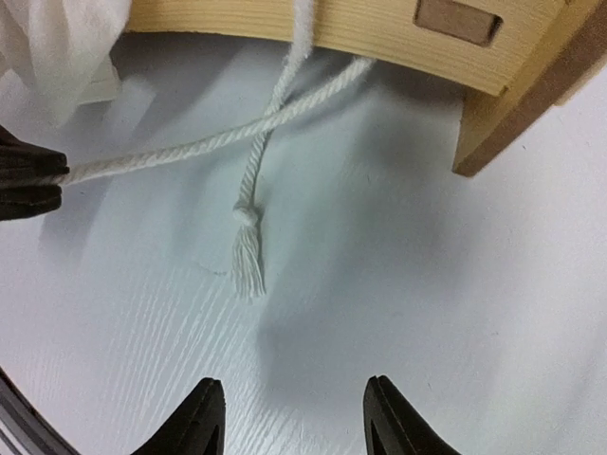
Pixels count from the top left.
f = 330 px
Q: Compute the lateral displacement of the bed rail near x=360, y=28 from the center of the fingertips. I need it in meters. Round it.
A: 0.02 m to the right
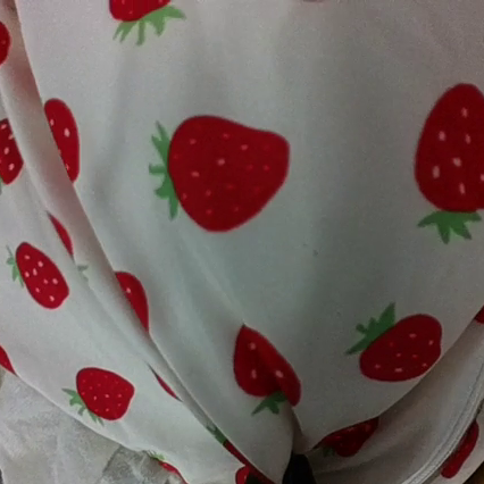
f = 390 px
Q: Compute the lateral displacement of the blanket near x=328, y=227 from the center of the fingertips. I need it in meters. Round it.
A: 0.01 m to the right
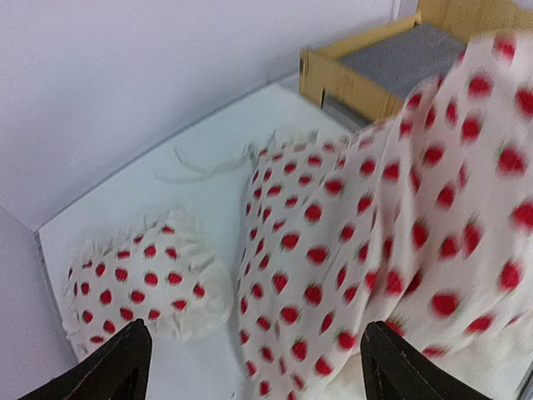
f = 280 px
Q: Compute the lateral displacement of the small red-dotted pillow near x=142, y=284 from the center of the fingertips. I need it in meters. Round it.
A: 0.14 m to the left
